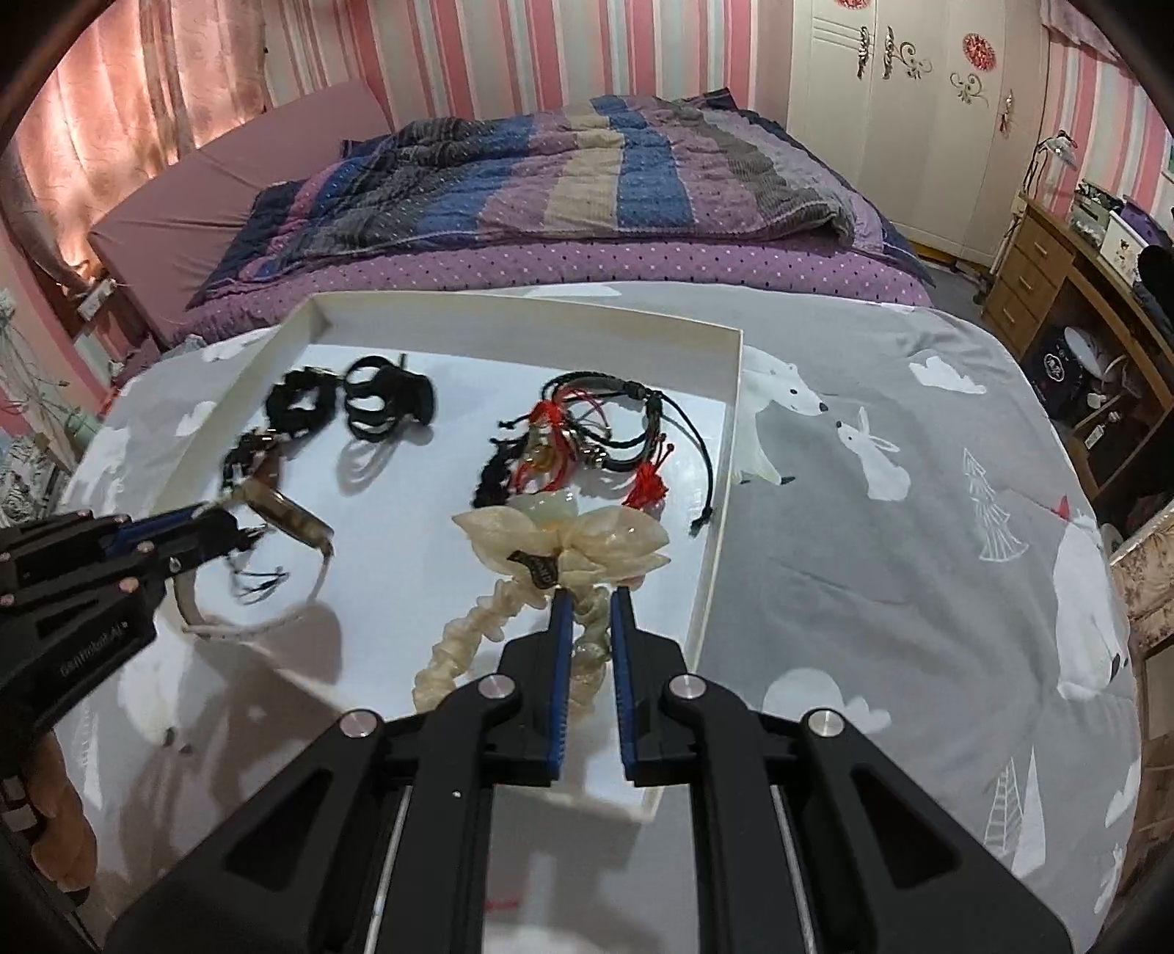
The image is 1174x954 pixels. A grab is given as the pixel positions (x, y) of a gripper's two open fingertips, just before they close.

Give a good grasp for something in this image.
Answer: [[343, 463], [428, 366]]

